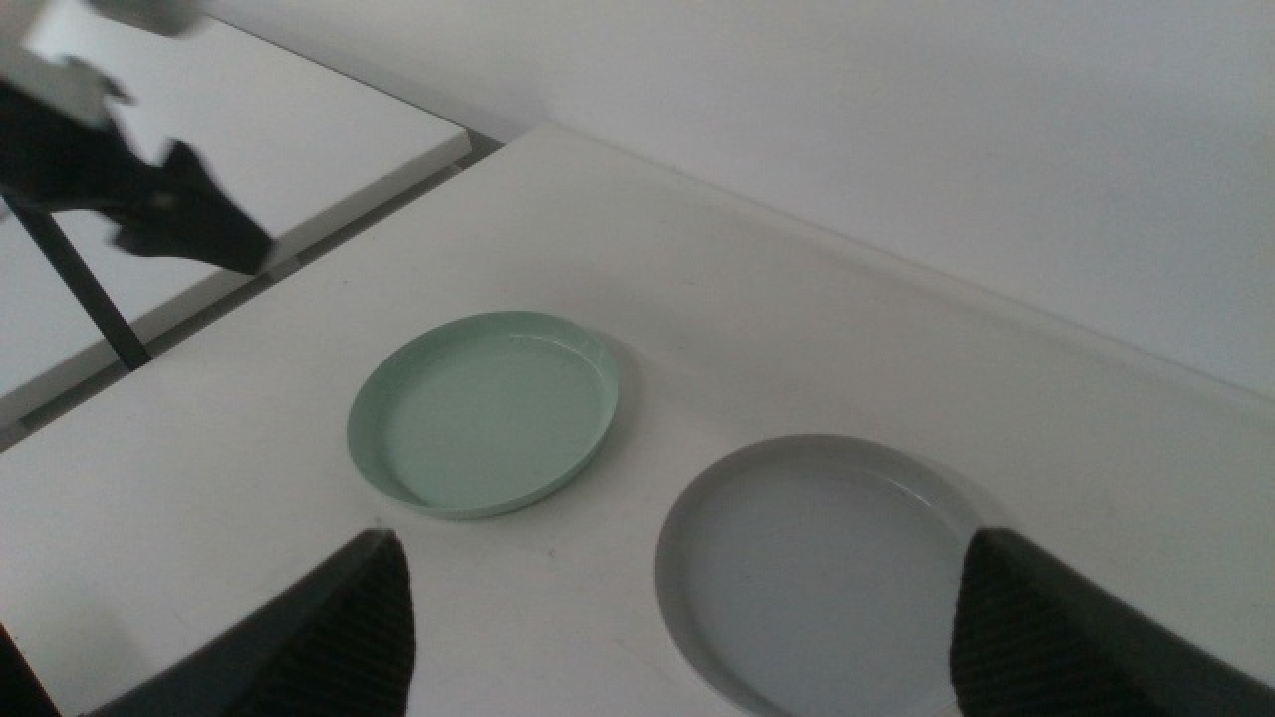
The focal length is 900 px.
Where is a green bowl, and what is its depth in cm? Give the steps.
Location: (489, 415)
Opposite edges: (353, 459), (616, 372)
Size in the image = √((616 − 353)² + (459 − 372)²) = 277 px
Actual size ≈ 18.4 cm
Distance = focal length × actual size ÷ size in the image = 900 × 18.4 ÷ 277 = 59.8 cm
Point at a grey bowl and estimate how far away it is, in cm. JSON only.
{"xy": [827, 568], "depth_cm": 51.3}
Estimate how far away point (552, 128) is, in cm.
89.2
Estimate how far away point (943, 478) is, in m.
0.540
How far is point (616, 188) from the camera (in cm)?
80.3
